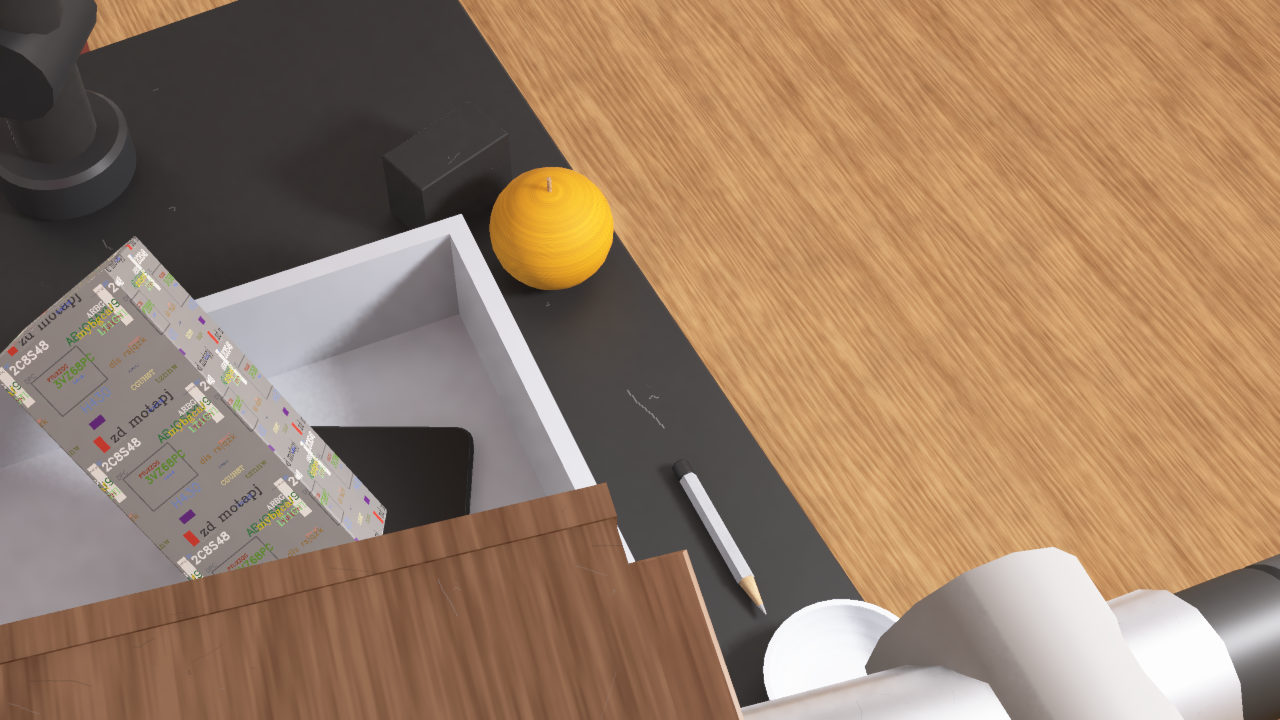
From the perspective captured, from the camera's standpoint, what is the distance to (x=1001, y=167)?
2433 mm

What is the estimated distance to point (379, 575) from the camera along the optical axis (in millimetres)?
324

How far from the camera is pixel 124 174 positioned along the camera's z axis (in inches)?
46.07

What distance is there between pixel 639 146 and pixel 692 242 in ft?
0.557

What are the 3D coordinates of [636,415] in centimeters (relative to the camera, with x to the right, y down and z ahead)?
(-0.2, 3.1, 108.3)

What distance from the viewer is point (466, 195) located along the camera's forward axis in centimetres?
115.0

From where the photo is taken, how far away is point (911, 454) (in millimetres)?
2178

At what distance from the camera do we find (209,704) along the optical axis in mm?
310

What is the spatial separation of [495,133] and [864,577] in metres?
1.064

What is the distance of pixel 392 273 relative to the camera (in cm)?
106.9

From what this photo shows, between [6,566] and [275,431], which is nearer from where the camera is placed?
[275,431]

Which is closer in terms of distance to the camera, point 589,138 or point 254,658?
point 254,658

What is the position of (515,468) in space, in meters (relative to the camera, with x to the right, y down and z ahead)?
(-0.068, 0.059, 1.059)

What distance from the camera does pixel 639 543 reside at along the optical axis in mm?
1035

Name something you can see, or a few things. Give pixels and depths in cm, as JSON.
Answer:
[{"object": "pencil", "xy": [717, 530], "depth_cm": 102.9}]

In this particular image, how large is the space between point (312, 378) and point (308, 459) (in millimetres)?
153

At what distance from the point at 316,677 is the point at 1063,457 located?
6.354ft

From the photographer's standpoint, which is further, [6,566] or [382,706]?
[6,566]
